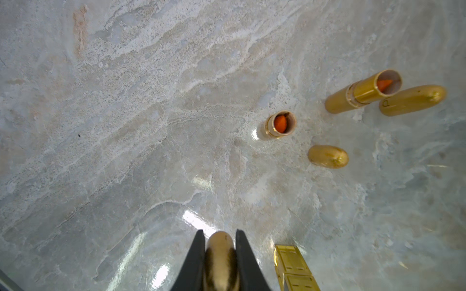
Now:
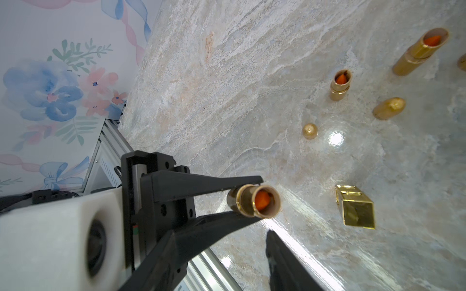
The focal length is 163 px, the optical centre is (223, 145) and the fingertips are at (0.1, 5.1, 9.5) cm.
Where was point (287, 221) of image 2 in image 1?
out of view
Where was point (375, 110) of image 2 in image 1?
[310, 154]
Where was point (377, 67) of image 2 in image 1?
[309, 100]
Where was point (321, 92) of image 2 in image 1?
[252, 125]
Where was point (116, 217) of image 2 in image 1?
out of view
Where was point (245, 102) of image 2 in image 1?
[149, 131]
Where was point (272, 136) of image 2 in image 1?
[192, 184]
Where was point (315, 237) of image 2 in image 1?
out of view
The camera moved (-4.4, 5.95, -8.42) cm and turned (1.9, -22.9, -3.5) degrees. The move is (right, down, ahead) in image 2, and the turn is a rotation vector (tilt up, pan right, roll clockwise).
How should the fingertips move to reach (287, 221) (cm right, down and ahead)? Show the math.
Match in image 1: out of view, so can't triangulate
Estimated depth ≈ 24.7 cm
Right of the camera ≈ 9.8 cm
Down from the camera ≈ 10.8 cm
Offset = (right, down, depth) - fingertips = (9.8, 10.8, 24.7) - (0.1, 5.1, 9.5) = (9.7, 5.7, 15.2) cm
Would closing now pinch that exact spot? no
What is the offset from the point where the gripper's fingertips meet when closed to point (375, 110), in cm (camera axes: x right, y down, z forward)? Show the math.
Match in image 1: (310, 154)
Lens distortion: small
Without the rotation = (310, 154) rotated by (-1.9, 22.9, 3.5) degrees = (423, 174)
Parallax in y = 174 - 110 = 64 px
Pixels from centre = 174 - 145 = 29 px
Depth = (focal length × move down - pixels from centre × move ahead) / parallax = (163 × 5.95 - 29 × (-8.42)) / 64 = (969.85 - (-244.18)) / 64 = 1214.03 / 64 = 19.0 cm
Right of the camera ≈ 17.8 cm
Down from the camera ≈ -3.8 cm
Offset = (right, down, depth) - fingertips = (17.8, -3.8, 19.0) - (0.1, 5.1, 9.5) = (17.7, -8.9, 9.5) cm
Would closing now pinch that exact spot? no
